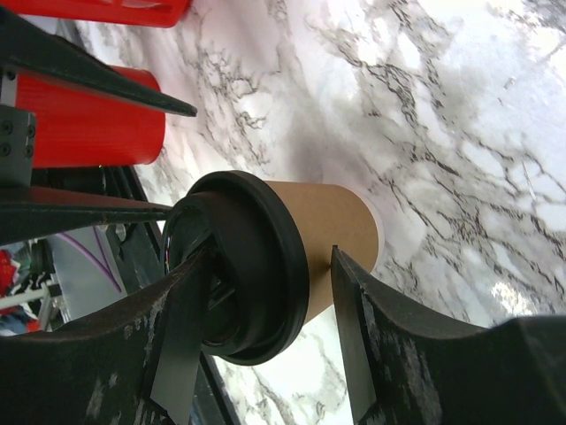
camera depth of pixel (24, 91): 0.28 meters
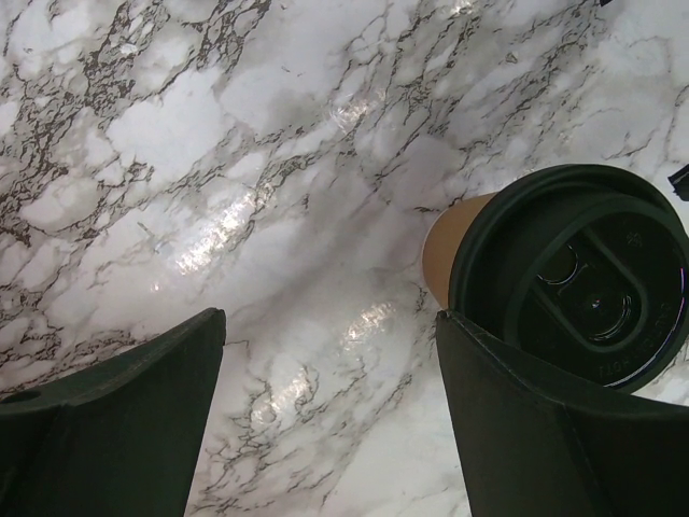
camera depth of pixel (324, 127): 0.22 meters
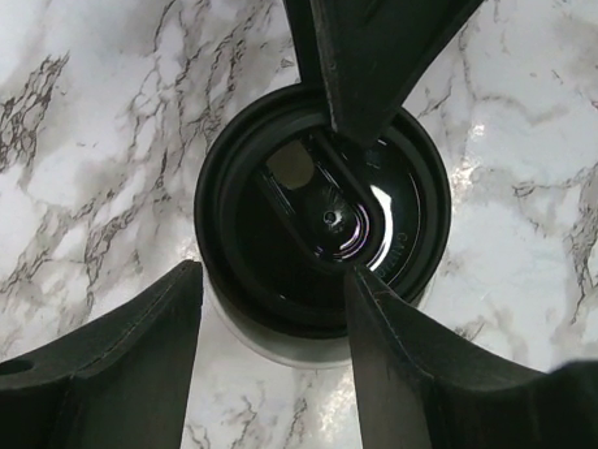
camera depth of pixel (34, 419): 0.05 meters
